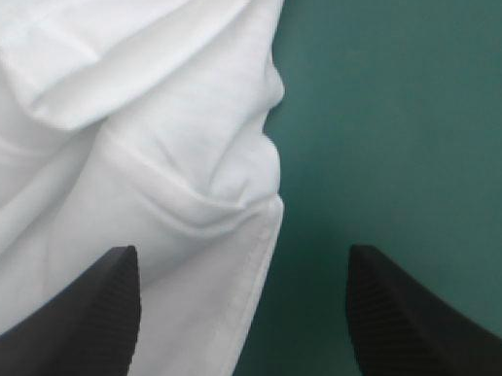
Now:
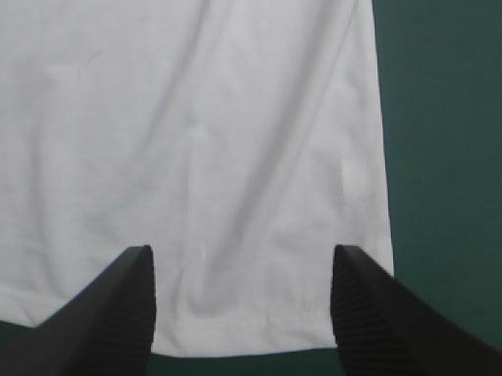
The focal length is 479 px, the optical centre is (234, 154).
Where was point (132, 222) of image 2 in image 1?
out of view
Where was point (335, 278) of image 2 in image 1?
on the gripper
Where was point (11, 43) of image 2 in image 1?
out of view
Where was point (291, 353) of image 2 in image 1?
out of view
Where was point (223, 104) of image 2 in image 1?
out of view
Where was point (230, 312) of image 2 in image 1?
out of view
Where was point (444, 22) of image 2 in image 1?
out of view
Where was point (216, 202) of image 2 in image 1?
out of view
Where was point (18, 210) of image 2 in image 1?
out of view
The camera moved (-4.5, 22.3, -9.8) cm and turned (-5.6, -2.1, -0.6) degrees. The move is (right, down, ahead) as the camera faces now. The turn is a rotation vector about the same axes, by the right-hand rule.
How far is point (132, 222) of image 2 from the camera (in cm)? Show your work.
Same point in image 1: out of view, so can't triangulate
Depth ≈ 28.5 cm
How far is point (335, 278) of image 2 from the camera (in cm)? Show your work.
Same point in image 1: it moves with the camera, so can't triangulate
Depth ≈ 11.7 cm
